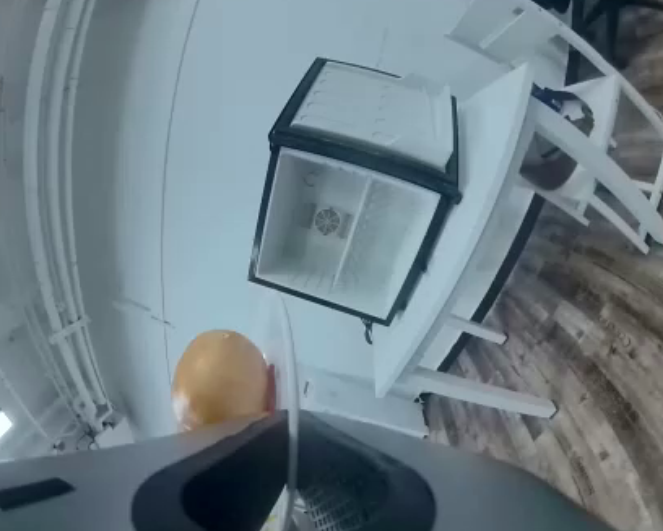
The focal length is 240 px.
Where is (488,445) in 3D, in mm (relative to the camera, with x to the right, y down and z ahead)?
(762, 811, 894)

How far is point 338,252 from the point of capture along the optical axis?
2.905 feet

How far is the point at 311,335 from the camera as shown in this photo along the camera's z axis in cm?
150.4

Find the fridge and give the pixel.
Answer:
(358,205)

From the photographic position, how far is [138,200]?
1.335 metres

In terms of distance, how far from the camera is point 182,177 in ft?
4.189

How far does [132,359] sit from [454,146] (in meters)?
2.862

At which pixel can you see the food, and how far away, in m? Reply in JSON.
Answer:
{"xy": [218, 380], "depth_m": 0.127}

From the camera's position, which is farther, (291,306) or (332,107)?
(291,306)

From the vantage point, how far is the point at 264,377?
14.6 cm

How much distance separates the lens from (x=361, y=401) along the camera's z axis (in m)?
1.480

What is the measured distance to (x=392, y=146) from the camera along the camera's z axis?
0.546 m

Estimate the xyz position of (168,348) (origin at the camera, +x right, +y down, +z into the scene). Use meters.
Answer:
(-1.376, 0.693, 1.731)

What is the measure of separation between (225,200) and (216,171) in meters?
0.173

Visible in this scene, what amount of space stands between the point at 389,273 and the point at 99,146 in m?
2.023

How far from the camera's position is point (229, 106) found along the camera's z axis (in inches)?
44.81

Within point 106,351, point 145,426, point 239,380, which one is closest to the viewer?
point 239,380

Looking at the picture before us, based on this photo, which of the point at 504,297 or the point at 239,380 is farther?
the point at 504,297

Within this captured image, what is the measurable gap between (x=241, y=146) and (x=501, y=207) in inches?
47.92
